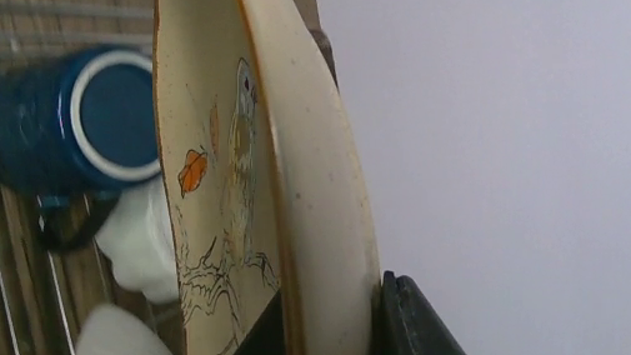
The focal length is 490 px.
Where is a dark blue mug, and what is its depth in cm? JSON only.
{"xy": [63, 128], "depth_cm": 23.7}
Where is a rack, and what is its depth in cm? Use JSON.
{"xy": [19, 303], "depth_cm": 31.3}
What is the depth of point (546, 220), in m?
0.531
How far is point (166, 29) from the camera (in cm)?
18.1
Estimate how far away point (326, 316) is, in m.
0.072
